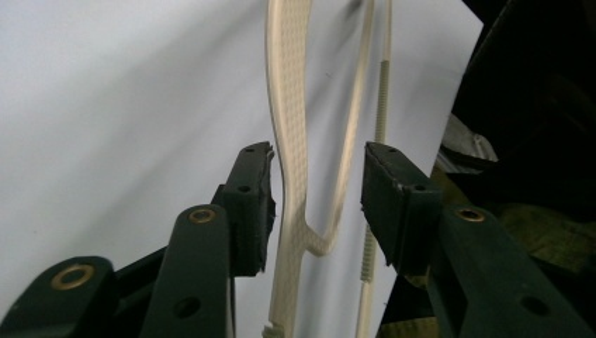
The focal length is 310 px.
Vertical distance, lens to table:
16.4cm
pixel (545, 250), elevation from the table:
2.4cm
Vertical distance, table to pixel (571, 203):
3.6cm
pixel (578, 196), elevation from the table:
4.1cm
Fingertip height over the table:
7.3cm
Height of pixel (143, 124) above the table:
0.0cm
